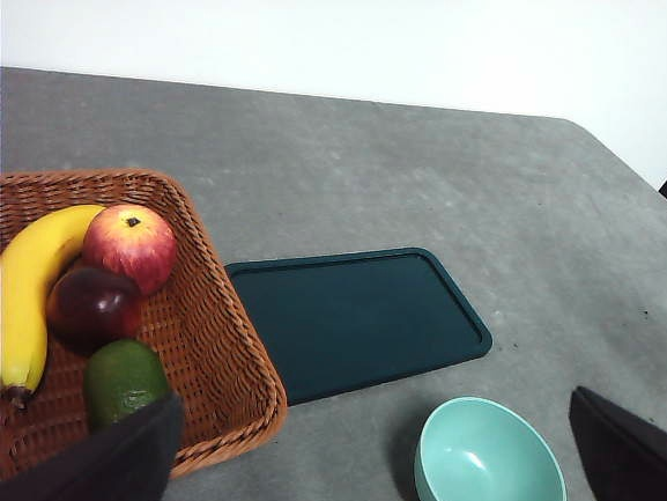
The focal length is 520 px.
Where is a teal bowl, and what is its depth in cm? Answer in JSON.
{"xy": [490, 473], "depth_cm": 44.7}
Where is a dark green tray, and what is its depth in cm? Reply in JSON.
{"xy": [354, 317], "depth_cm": 53.5}
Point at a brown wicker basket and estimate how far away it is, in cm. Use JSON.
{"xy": [220, 334], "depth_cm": 41.1}
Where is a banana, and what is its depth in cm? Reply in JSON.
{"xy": [30, 295], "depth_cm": 37.5}
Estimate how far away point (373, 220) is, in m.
0.673
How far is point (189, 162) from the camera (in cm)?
62.6
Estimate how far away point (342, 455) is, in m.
0.426
